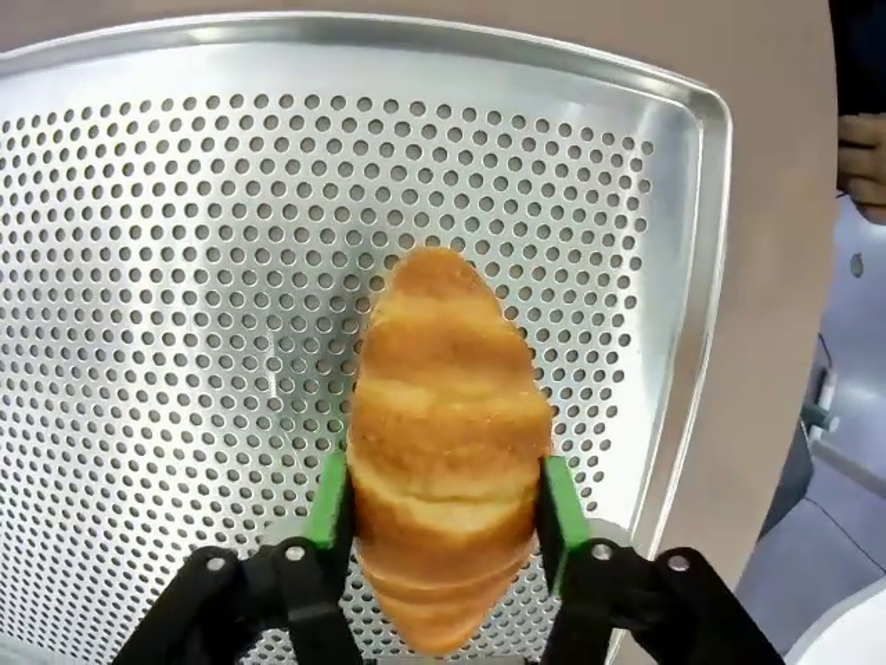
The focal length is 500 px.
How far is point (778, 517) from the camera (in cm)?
85.0
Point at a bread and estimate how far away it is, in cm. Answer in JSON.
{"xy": [450, 419], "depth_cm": 12.0}
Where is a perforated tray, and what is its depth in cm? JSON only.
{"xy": [219, 180], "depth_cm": 14.0}
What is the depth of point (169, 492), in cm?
16.2
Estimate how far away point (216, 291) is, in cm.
14.9
